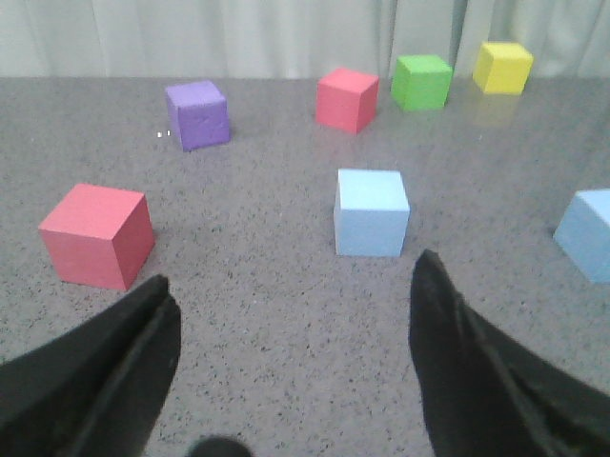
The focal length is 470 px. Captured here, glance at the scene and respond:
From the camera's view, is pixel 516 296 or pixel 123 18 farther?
pixel 123 18

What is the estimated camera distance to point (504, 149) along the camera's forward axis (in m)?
0.592

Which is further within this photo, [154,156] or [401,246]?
[154,156]

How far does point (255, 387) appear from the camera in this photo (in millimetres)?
329

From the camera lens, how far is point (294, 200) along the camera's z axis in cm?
49.6

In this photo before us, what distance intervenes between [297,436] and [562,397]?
0.875ft

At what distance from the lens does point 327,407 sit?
12.57 inches

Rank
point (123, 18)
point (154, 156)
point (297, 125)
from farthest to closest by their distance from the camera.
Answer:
point (123, 18) → point (297, 125) → point (154, 156)

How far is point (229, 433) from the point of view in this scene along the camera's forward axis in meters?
0.303

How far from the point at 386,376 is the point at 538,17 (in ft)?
2.105

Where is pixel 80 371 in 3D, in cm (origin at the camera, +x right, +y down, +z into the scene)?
(-3.4, 2.5, 7.1)

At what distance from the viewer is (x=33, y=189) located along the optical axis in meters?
0.493

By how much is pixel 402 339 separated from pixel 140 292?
302 mm

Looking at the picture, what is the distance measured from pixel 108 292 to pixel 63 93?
408 millimetres

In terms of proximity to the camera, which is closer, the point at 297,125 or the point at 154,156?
the point at 154,156

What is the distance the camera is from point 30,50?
0.693m

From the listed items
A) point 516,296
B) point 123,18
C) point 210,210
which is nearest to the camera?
point 516,296

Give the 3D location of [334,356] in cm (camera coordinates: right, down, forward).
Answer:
(2.1, 11.2, 35.0)

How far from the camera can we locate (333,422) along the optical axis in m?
0.311

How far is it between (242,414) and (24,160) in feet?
1.322

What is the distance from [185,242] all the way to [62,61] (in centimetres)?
44.5

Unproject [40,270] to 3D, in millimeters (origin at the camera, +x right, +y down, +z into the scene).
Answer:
(-228, 55, 405)

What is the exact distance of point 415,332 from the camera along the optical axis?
0.110 meters
